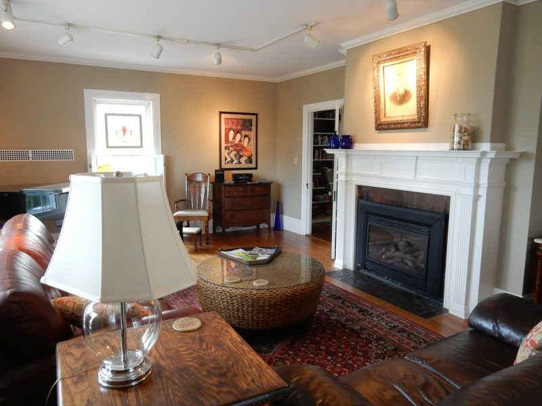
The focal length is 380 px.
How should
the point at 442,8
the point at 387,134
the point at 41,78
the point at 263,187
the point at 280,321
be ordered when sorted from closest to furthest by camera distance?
the point at 280,321 → the point at 442,8 → the point at 387,134 → the point at 41,78 → the point at 263,187

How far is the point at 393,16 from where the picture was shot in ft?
9.34

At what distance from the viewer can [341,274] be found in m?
4.29

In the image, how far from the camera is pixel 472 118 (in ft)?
10.4

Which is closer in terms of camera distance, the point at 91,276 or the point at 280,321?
the point at 91,276

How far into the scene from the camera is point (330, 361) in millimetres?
2537

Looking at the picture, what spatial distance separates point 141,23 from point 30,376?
10.7ft

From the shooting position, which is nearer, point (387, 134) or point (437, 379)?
point (437, 379)

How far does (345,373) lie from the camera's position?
7.88ft

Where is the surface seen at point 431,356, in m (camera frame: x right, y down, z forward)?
(0.76, 0.72, 1.81)

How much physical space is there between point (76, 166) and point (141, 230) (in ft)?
16.2

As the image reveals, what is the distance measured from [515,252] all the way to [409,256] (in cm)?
92

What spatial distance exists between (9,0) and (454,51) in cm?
366

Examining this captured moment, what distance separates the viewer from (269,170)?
6.78 m

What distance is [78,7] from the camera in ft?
10.6

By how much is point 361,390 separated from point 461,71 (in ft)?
9.14

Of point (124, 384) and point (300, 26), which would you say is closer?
point (124, 384)

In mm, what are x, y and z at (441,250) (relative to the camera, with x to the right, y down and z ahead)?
(1522, 421, 3434)

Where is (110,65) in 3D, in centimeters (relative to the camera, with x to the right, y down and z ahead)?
(-224, -192, 536)

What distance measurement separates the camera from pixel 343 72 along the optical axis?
5168 mm

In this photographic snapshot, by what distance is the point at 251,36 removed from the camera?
4047mm

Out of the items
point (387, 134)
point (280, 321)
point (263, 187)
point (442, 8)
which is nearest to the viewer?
point (280, 321)

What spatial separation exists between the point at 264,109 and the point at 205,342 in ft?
18.5
